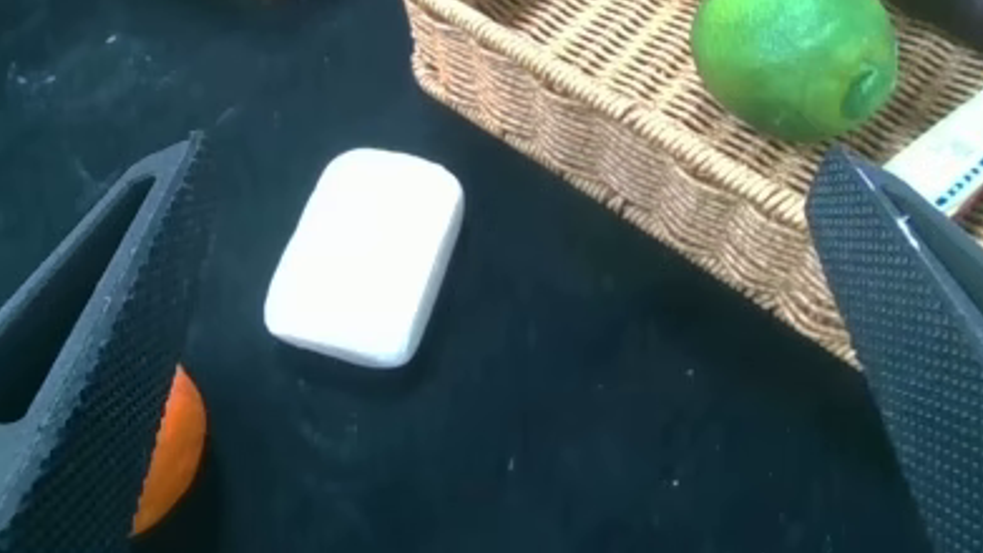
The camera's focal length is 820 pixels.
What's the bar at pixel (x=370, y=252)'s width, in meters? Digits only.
0.06

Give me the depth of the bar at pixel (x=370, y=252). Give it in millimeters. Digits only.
317

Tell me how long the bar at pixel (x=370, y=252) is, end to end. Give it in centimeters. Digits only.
9

